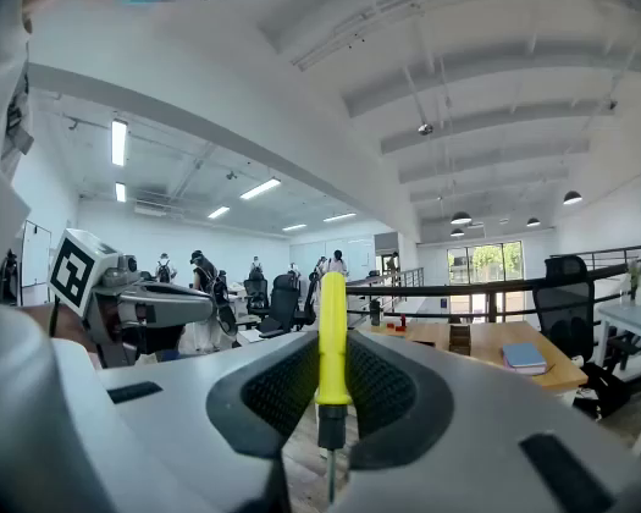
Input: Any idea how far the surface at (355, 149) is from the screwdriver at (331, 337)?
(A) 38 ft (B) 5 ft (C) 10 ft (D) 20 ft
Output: C
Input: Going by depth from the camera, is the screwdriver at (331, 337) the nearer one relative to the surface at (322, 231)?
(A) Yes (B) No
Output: A
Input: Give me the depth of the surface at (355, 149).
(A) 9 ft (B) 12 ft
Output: A
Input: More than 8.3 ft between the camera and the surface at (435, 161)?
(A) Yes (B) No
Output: A
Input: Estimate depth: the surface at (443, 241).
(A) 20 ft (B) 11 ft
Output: A
